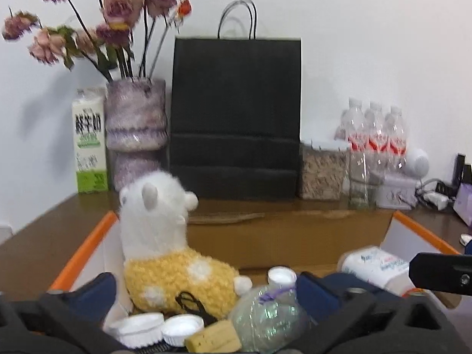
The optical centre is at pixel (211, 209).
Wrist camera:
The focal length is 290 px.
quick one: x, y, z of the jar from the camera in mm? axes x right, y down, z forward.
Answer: (233, -70, 546)
